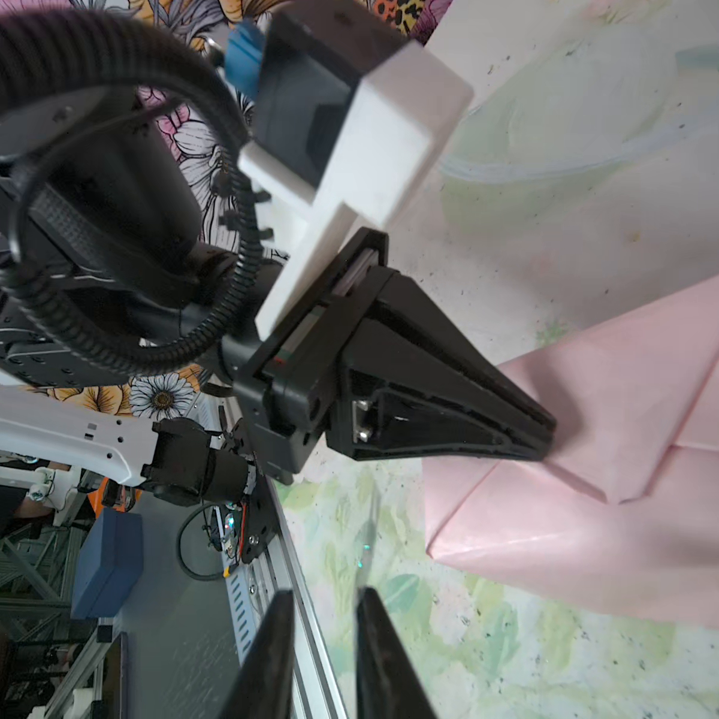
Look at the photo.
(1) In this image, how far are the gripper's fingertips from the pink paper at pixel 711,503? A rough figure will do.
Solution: Around 11 cm.
